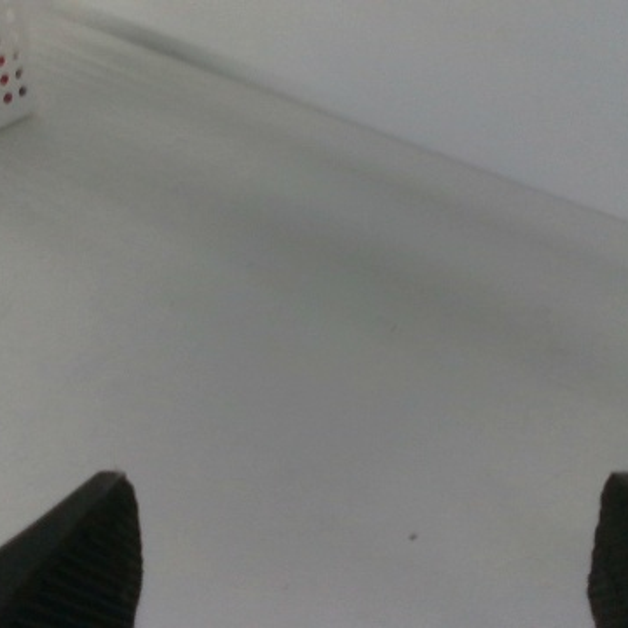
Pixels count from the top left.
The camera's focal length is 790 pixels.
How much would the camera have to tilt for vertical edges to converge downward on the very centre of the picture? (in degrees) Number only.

47

